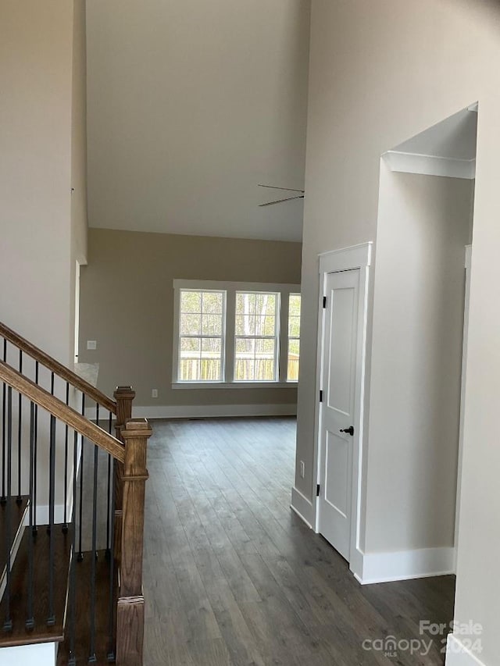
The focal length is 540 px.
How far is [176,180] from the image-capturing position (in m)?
7.11

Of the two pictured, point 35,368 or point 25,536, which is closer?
point 25,536

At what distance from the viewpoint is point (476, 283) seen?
239cm

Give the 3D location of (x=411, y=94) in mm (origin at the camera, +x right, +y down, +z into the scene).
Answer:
(873, -1294, 2947)

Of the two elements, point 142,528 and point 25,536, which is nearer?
point 142,528

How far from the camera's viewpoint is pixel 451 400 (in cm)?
348

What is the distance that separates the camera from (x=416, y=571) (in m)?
3.44

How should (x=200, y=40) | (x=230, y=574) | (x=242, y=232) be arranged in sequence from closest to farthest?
(x=230, y=574) < (x=200, y=40) < (x=242, y=232)

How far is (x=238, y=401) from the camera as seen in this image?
8.84 metres

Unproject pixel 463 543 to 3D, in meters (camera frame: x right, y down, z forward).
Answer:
(0.95, 0.94, 2.42)

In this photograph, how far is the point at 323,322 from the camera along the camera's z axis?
13.5 feet

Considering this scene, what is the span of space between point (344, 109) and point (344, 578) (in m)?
3.12

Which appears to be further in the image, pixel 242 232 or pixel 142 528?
pixel 242 232

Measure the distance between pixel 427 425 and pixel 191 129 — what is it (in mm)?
4462

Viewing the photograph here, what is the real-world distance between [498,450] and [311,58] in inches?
139

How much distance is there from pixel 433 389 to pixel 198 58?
4.10 metres

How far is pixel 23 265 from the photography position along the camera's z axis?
3.87m

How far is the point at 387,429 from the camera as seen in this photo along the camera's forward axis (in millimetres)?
3361

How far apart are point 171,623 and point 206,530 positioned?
1.26 metres

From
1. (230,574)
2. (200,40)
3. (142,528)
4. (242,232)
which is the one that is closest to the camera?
(142,528)

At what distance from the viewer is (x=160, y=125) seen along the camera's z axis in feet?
20.4

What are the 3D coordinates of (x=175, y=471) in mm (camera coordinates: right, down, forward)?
(-777, 1441, 5676)

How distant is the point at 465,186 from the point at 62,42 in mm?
2955
